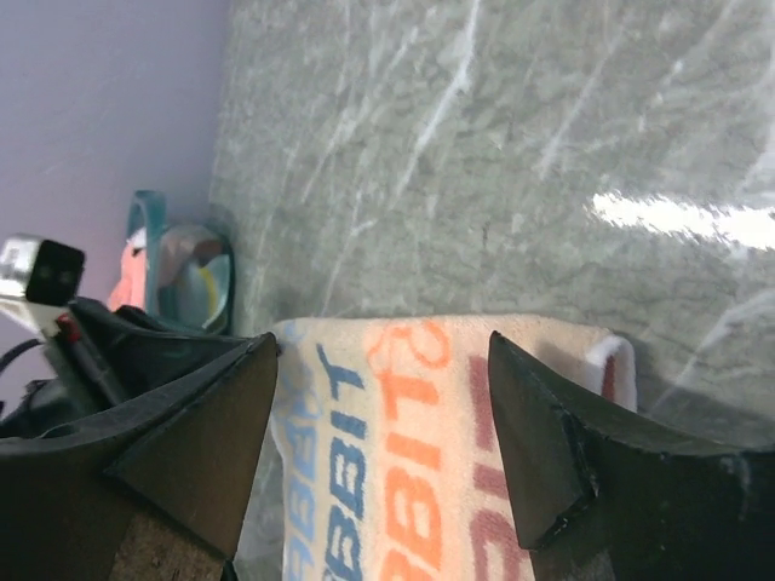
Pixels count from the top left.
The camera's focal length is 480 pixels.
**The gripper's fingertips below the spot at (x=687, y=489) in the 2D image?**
No.

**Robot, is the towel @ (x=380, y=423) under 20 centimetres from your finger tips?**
Yes.

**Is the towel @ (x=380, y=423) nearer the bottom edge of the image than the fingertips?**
Yes.

